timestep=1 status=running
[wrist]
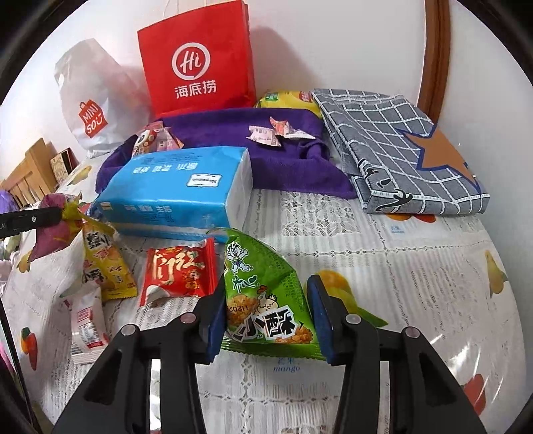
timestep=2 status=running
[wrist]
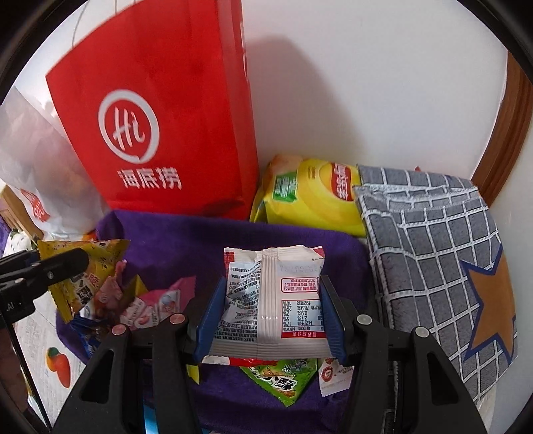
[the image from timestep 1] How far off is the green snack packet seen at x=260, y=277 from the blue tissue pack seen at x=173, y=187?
approx. 11.0 centimeters

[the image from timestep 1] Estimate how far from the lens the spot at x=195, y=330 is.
approx. 7.1 centimeters

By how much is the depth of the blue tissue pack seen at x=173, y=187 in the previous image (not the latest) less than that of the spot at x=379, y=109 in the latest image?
7.4 centimeters

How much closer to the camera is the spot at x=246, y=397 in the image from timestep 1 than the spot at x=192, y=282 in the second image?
5.3 centimeters

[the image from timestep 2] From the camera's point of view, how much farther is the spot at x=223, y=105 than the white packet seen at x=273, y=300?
approx. 2.9 centimeters

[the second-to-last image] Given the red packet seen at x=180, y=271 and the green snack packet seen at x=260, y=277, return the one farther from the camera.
the red packet

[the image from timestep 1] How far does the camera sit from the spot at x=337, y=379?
approx. 10.4 centimeters

